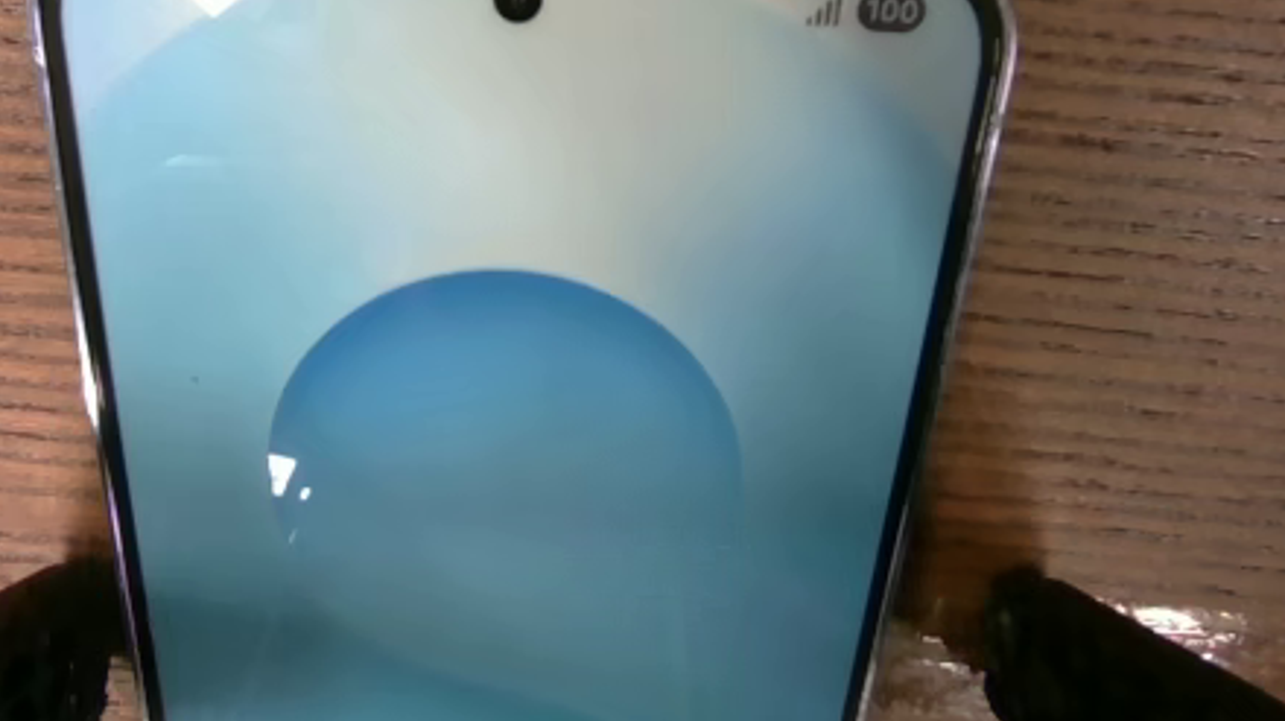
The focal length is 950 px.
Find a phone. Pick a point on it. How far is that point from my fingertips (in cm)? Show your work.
Where the fingertips would meet: pixel (557, 621), depth ≈ 9.5 cm
Phone: pixel (521, 176), depth ≈ 7.6 cm
Ahead = object depth − fingertip depth = 7.6 − 9.5 = -1.9 cm
Right of the fingertips ≈ -0.3 cm
Down from the fingertips ≈ -4.2 cm
Distance = √(ahead² + right² + down²) = √((-1.9)² + (-0.3)² + (-4.2)²) = 4.6 cm
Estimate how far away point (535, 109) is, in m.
0.074
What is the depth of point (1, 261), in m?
0.083
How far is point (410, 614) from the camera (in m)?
0.091
